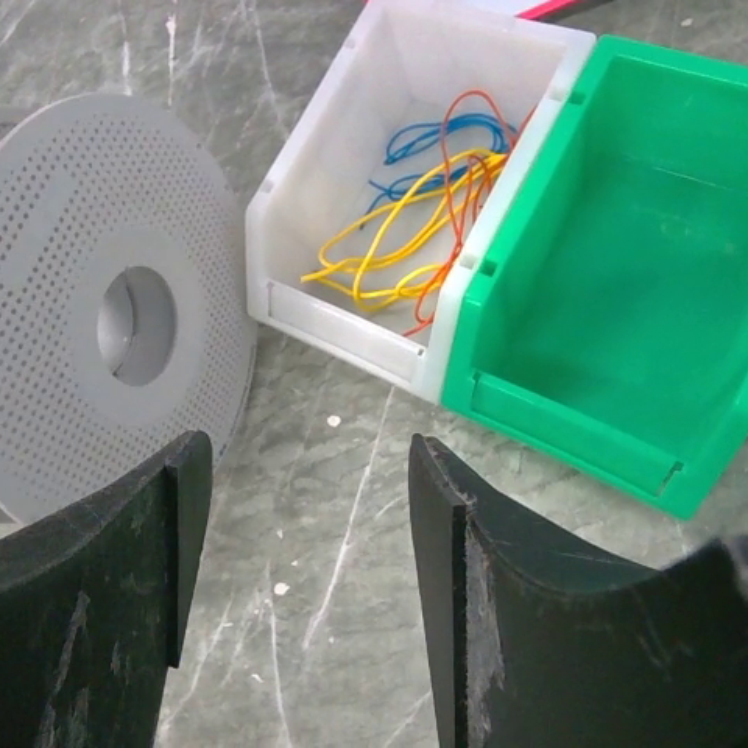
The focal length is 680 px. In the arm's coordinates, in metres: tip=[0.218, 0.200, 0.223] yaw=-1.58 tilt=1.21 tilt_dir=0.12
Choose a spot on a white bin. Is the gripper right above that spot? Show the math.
White bin: at (430, 47)
Where the gripper would land: (462, 531)
Gap right in the picture ≈ 0.007 m (measured in the arm's xy plane; from this camera angle, the point appears left of the landing spot)
Gap up in the picture ≈ 0.248 m
Picture right, in the arm's axes = (cos(yaw), sin(yaw)) = (cos(-1.58), sin(-1.58)) = (-0.009, -1.000)
Picture up, in the arm's axes = (-sin(yaw), cos(yaw)) = (1.000, -0.009)
Move = gap right × picture right + gap up × picture up = 0.007 × (-0.009, -1.000) + 0.248 × (1.000, -0.009) = (0.248, -0.009) m
New position = tip + move = (0.218, 0.200) + (0.248, -0.009) = (0.466, 0.191) m
Distance to move = √(0.248² + (-0.009)²) = 0.248 m
Lined up (within 0.02 m)? 0.248 ≥ 0.02, so no
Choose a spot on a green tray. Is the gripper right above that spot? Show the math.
Green tray: at (688, 201)
Where the gripper would land: (462, 531)
Gap right in the picture ≈ 0.126 m
Gap up in the picture ≈ 0.164 m
Picture right, in the arm's axes = (cos(yaw), sin(yaw)) = (cos(-1.58), sin(-1.58)) = (-0.009, -1.000)
Picture up, in the arm's axes = (-sin(yaw), cos(yaw)) = (1.000, -0.009)
Move = gap right × picture right + gap up × picture up = 0.126 × (-0.009, -1.000) + 0.164 × (1.000, -0.009) = (0.163, -0.127) m
New position = tip + move = (0.218, 0.200) + (0.163, -0.127) = (0.381, 0.073) m
Distance to move = √(0.163² + (-0.127)²) = 0.207 m
Lined up (within 0.02 m)? 0.207 ≥ 0.02, so no
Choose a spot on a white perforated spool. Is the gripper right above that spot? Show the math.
White perforated spool: at (100, 203)
Where the gripper would land: (462, 531)
Gap right in the picture ≈ -0.112 m
Gap up in the picture ≈ 0.118 m
Picture right, in the arm's axes = (cos(yaw), sin(yaw)) = (cos(-1.58), sin(-1.58)) = (-0.009, -1.000)
Picture up, in the arm's axes = (-sin(yaw), cos(yaw)) = (1.000, -0.009)
Move = gap right × picture right + gap up × picture up = -0.112 × (-0.009, -1.000) + 0.118 × (1.000, -0.009) = (0.119, 0.111) m
New position = tip + move = (0.218, 0.200) + (0.119, 0.111) = (0.337, 0.311) m
Distance to move = √(0.119² + 0.111²) = 0.163 m
Lined up (within 0.02 m)? 0.163 ≥ 0.02, so no
